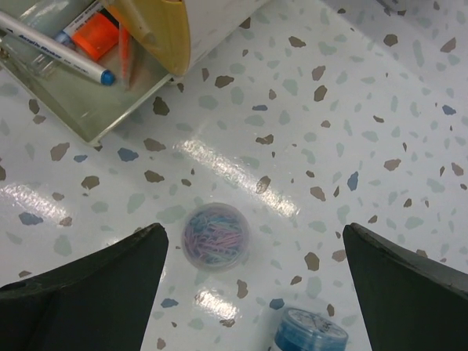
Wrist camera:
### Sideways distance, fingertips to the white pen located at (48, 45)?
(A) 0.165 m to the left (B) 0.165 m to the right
(A) 0.165 m to the left

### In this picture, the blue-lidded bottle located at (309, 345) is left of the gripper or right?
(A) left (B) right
(B) right

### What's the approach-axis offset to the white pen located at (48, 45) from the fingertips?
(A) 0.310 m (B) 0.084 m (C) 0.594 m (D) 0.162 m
(D) 0.162 m

